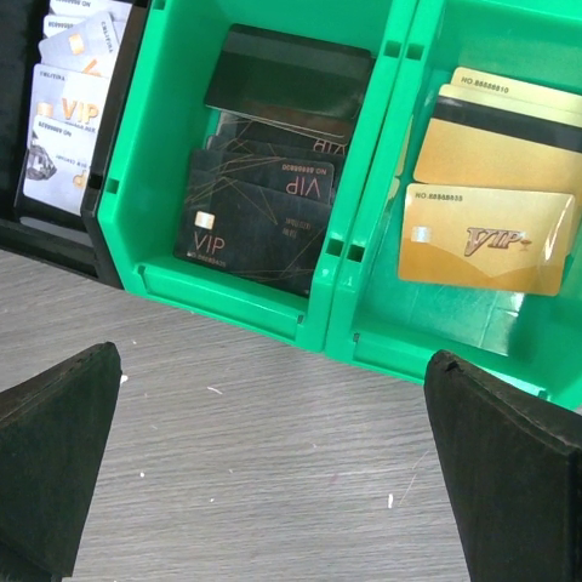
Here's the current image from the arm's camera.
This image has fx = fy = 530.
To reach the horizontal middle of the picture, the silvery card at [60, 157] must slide right.
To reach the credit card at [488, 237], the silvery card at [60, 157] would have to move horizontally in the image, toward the right.
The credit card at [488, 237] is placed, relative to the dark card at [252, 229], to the right in this shot.
